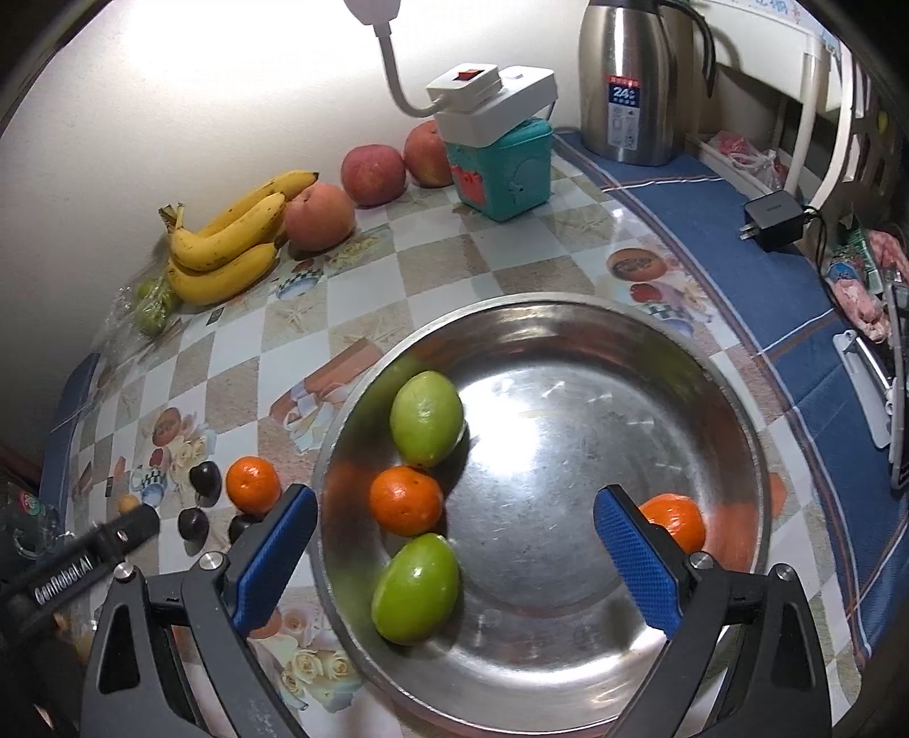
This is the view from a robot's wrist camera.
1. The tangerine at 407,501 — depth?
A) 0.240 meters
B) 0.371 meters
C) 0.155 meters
C
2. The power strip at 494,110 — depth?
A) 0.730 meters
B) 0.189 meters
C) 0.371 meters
B
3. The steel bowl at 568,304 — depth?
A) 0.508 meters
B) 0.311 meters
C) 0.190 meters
C
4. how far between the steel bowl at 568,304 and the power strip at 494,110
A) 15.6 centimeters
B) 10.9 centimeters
A
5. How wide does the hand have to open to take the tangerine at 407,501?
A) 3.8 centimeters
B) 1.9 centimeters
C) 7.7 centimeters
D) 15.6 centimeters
A
